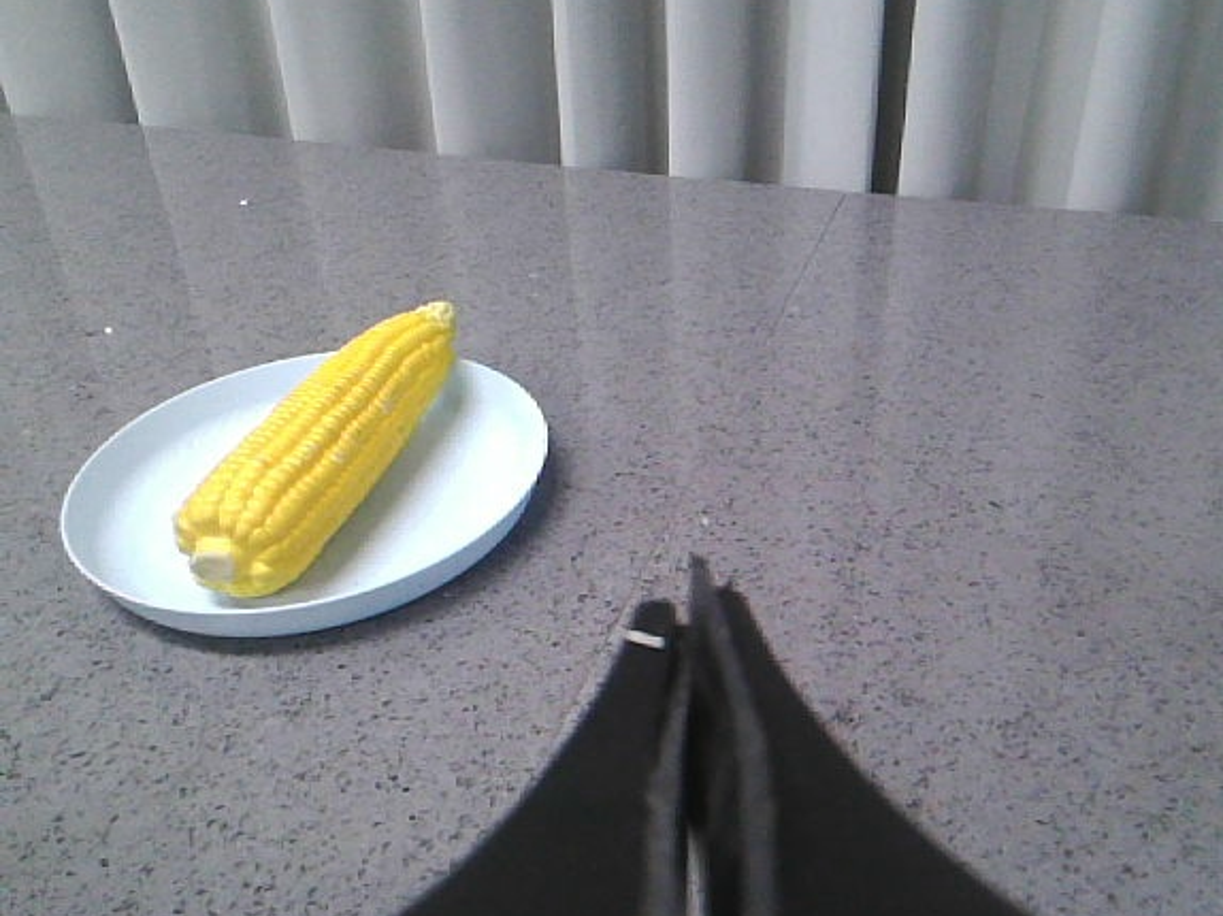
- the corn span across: 46 mm
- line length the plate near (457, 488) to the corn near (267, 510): 89 mm
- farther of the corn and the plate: the plate
